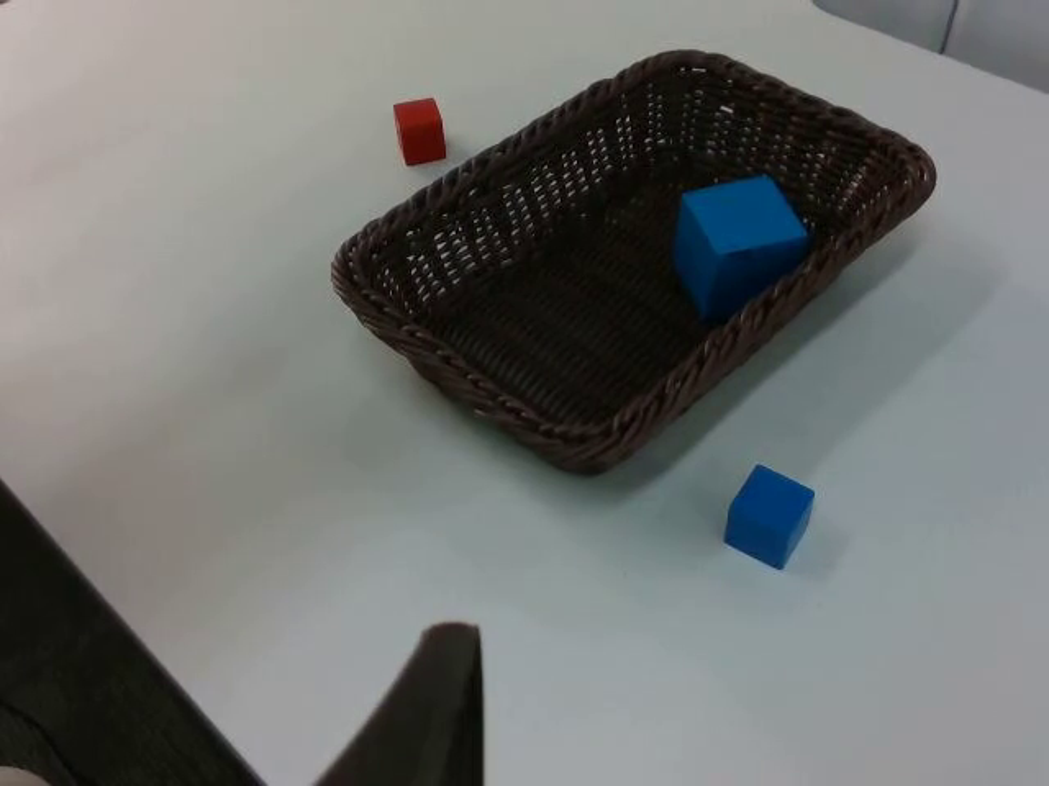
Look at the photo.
The answer for where the small blue block @ [771, 508] is vertically in the image relative to the blue cube @ [741, 238] is down.
To reach the basket @ [518, 279], the small blue block @ [771, 508] would have to move horizontally in the image, toward the left.
If the robot picked up the red block @ [420, 130], it would carry it to the small blue block @ [771, 508] by moving it to the right in the frame.
The side of the image the basket @ [518, 279] must move toward to reach the blue cube @ [741, 238] is the right.
Sliding the basket @ [518, 279] over to the small blue block @ [771, 508] would move it in the image in this vertical direction: down.
toward the red block @ [420, 130], the camera-relative depth direction for the small blue block @ [771, 508]: farther
Vertical direction of the red block @ [420, 130] from the small blue block @ [771, 508] in the frame: up
